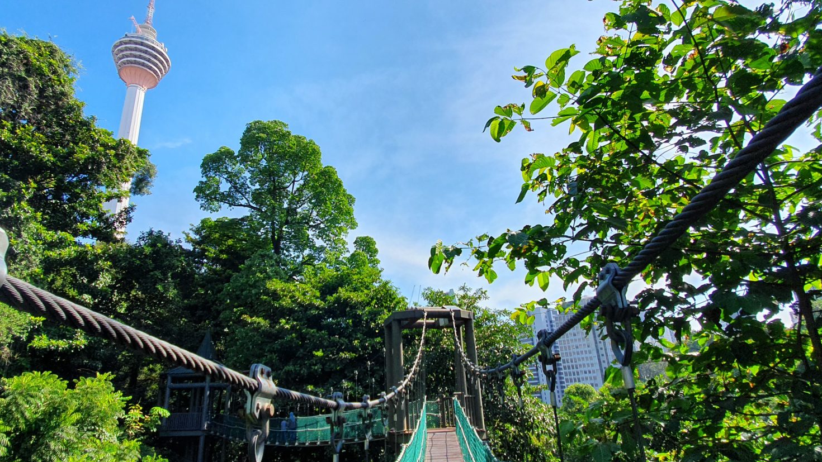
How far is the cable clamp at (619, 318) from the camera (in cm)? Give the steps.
Opposite edges: (601, 270), (634, 387)
Physical span ≈ 37.1 cm
Apparent span = √((634 - 601)² + (387 - 270)²) = 122 px
Focal length ≈ 510 px
Distance from the camera = focal length · physical span / apparent span = 510 · 37.1 / 122 = 155.1 cm
